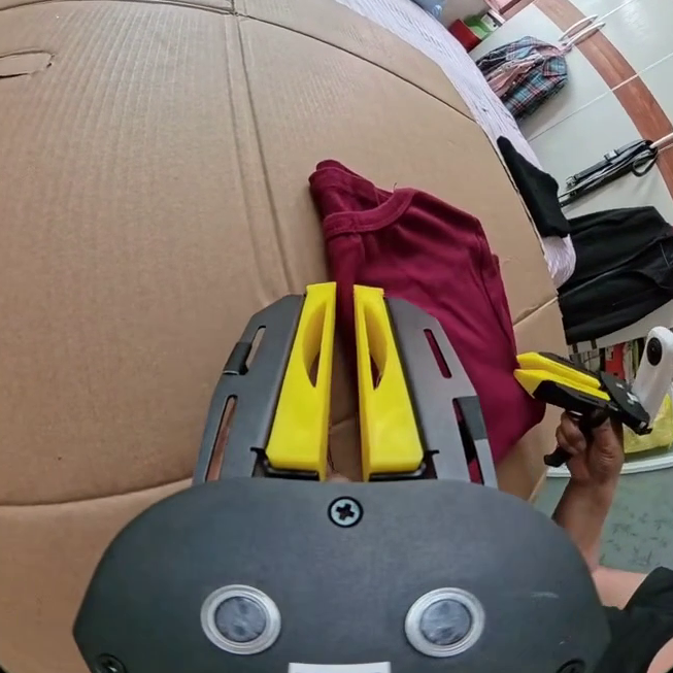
Operator: How far is the spot at (312, 136) from where the picture was taken?
A: 30.6 centimetres B: 49.6 centimetres
Robot: A
Operator: whats closer to the camera the spot at (462, 291) or the spot at (516, 129)
A: the spot at (462, 291) B: the spot at (516, 129)
Robot: A
Operator: Estimate the distance from the camera to the spot at (459, 74).
A: 20.2 centimetres B: 94.7 centimetres C: 43.7 centimetres
Robot: B
Operator: Compute the depth of the spot at (513, 460) in camera coordinates.
A: 80.8 centimetres B: 43.7 centimetres C: 23.7 centimetres D: 149.4 centimetres
Robot: B
Operator: Can you tell how far the spot at (201, 224) is from the camera?
A: 21.8 centimetres B: 73.0 centimetres C: 39.9 centimetres D: 133.5 centimetres
Robot: A
Operator: Estimate the camera's range to the spot at (387, 274).
A: 65.2 centimetres B: 142.9 centimetres C: 29.8 centimetres
Robot: C
